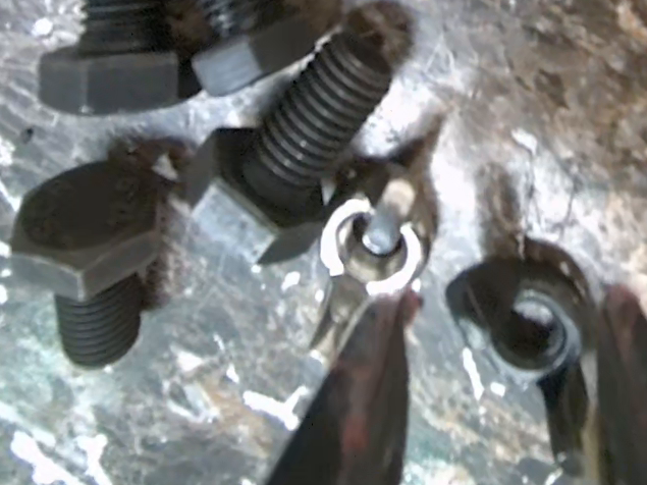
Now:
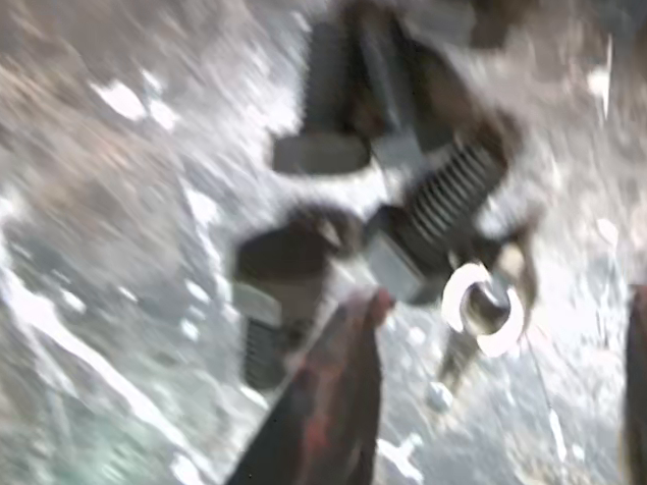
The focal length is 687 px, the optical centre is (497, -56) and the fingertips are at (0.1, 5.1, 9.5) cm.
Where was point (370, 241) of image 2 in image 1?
[205, 187]
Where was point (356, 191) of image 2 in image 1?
[190, 112]
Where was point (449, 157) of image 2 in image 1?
[307, 66]
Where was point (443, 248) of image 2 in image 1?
[310, 181]
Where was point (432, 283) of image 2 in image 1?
[293, 232]
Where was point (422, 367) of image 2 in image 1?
[301, 313]
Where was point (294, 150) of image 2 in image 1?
[74, 75]
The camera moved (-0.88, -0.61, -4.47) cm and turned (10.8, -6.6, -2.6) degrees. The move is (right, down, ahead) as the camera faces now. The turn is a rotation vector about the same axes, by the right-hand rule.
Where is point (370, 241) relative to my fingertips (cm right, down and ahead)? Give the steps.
Match in image 1: (205, 187)
Lens distortion: small
With the camera's turn undone = (205, 187) rotated by (-10.8, 6.6, 2.6) degrees = (260, 317)
Shift in x = 260 - 370 = -110 px
Pixels from centre = 260 - 497 = -237 px
Depth = (focal length * move right - pixels from centre * move ahead) / shift = (687 * (-0.88) - (-237) * (-4.47)) / (-110) = (-604.56 - 1059.39) / (-110) = -1663.95 / (-110) = 15.1 cm
Right of the camera ≈ -2.8 cm
Down from the camera ≈ 6.1 cm
Offset = (right, down, depth) - fingertips = (-2.8, 6.1, 15.1) - (0.1, 5.1, 9.5) = (-2.9, 1.0, 5.6) cm
If I closed now, would that point be between the fingertips? no
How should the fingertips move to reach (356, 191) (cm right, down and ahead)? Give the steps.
Match in image 1: (190, 112)
Lens distortion: small
With the camera's turn undone = (190, 112) rotated by (-10.8, 6.6, 2.6) degrees = (255, 233)
Shift in x = 255 - 356 = -101 px
Pixels from centre = 255 - 497 = -242 px
Depth = (focal length * move right - pixels from centre * move ahead) / shift = (687 * (-0.88) - (-242) * (-4.47)) / (-101) = (-604.56 - 1081.74) / (-101) = -1686.3 / (-101) = 16.7 cm
Right of the camera ≈ -3.4 cm
Down from the camera ≈ 5.6 cm
Offset = (right, down, depth) - fingertips = (-3.4, 5.6, 16.7) - (0.1, 5.1, 9.5) = (-3.5, 0.5, 7.2) cm
If I closed now, would that point be between the fingertips? no
